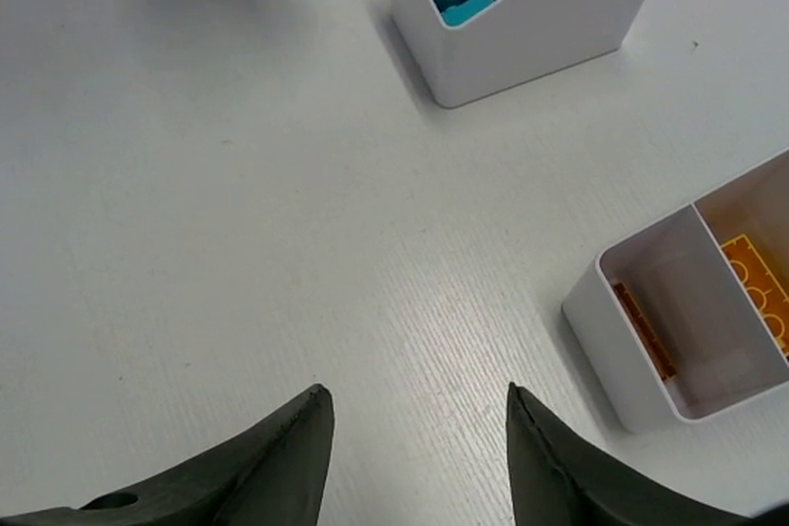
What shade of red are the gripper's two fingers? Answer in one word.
Black
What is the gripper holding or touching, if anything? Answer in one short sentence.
The gripper isn't holding anything; its fingers are open and empty.
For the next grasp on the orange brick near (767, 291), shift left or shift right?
right
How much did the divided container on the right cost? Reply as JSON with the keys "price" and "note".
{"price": null, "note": "The price can't be told from the photo."}
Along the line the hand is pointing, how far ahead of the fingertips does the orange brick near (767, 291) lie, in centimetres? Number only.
12.1
